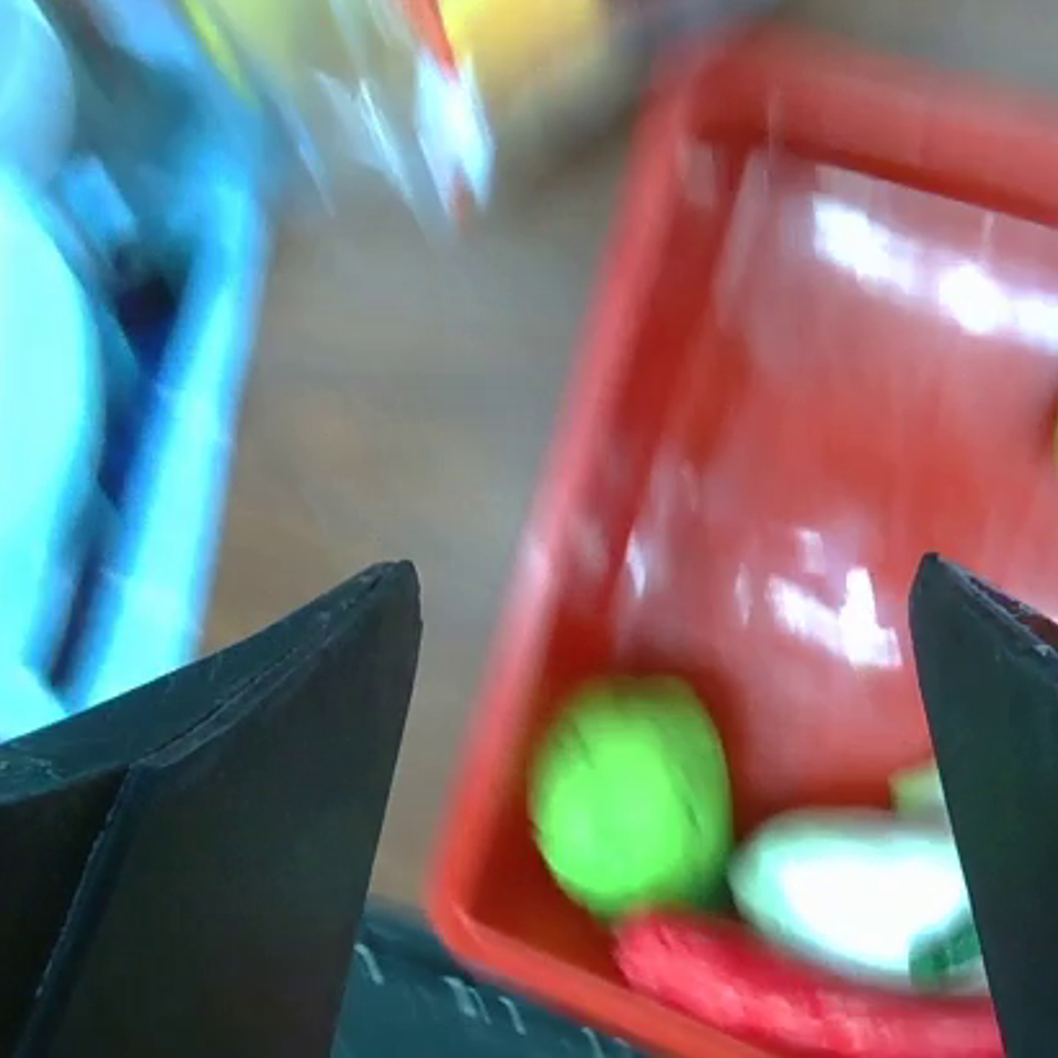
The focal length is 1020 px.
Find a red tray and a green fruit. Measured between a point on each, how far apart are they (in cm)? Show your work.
Red tray: at (870, 264), depth ≈ 34.7 cm
Green fruit: at (630, 780), depth ≈ 32.1 cm
Difference across the image ≈ 18.7 cm
Depth difference = 34.7 - 32.1 = 2.6 cm
Total distance = √(difference across the image² + depth difference²) = √(18.7² + 2.6²) = 18.9 cm
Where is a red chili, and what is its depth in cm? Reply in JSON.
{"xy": [705, 966], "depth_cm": 30.0}
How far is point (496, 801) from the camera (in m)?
0.323
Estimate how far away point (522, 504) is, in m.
0.387
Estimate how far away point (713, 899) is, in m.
0.333
